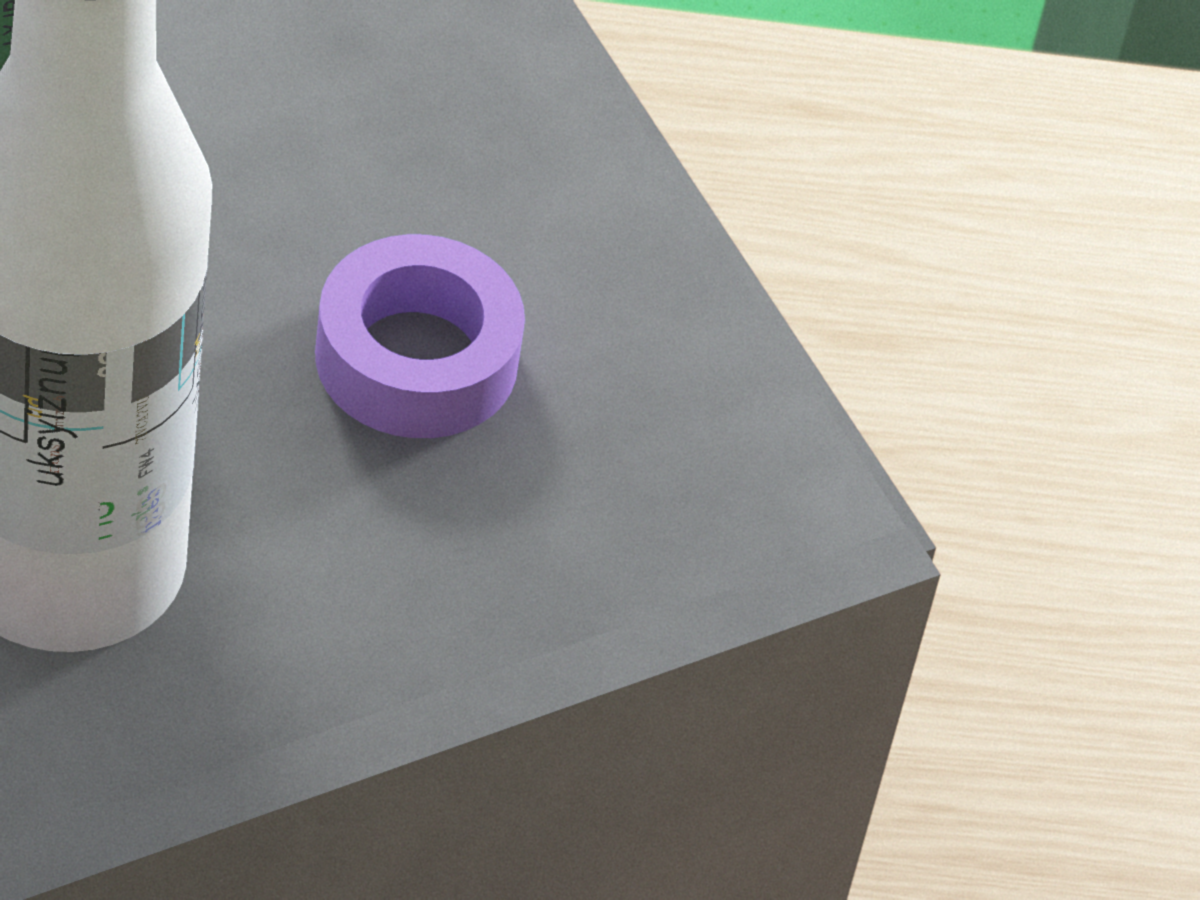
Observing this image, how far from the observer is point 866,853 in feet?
4.653

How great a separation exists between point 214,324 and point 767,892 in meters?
0.224

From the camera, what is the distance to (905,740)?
1.447 m

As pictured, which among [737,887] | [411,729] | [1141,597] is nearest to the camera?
[411,729]

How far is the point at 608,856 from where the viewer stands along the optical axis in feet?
3.882

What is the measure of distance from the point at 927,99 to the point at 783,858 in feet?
1.520

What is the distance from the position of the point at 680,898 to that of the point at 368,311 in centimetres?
18.4

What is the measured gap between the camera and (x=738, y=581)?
1144 mm

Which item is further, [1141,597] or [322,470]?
[1141,597]

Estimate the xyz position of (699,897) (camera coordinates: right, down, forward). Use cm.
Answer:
(2.7, 12.2, 122.7)

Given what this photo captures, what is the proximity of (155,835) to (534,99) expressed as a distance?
26.4cm

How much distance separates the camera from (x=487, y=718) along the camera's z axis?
43.62 inches

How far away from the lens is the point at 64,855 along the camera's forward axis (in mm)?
1070

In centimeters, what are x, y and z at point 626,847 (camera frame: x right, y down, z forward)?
(0.7, 10.4, 118.4)

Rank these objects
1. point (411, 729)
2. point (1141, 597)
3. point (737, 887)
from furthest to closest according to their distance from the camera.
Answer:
point (1141, 597), point (737, 887), point (411, 729)

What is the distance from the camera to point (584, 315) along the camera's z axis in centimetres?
119.3

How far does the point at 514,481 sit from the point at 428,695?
0.072 metres

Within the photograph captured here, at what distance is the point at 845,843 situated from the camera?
1.244 metres

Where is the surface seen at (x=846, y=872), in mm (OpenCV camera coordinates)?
(69, 118, 1258)

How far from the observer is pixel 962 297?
61.71 inches

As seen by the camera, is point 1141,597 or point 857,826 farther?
point 1141,597
